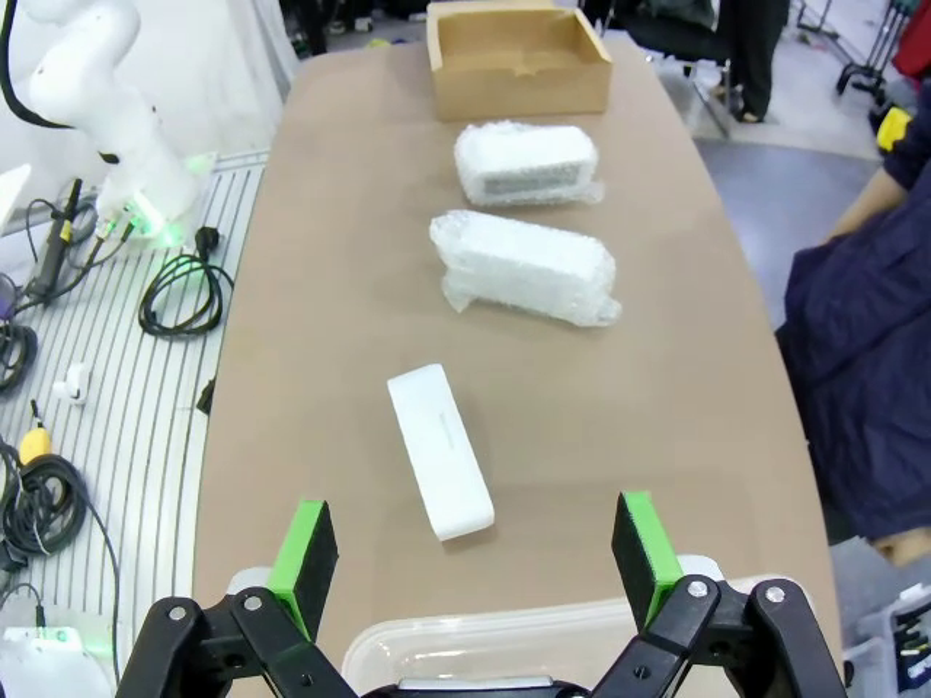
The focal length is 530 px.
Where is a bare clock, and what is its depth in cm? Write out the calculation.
Position in the image: (438, 451)
Opposite edges: (413, 370), (468, 534)
Span in pixels = sqrt((468 - 413)^2 + (534 - 370)^2) = 173 px
Actual span ≈ 13.9 cm
Depth = focal length * actual span / span in pixels = 530 * 13.9 / 173 = 42.6 cm
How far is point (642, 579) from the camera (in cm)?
10.8
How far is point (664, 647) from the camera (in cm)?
7.9
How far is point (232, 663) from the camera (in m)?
0.088
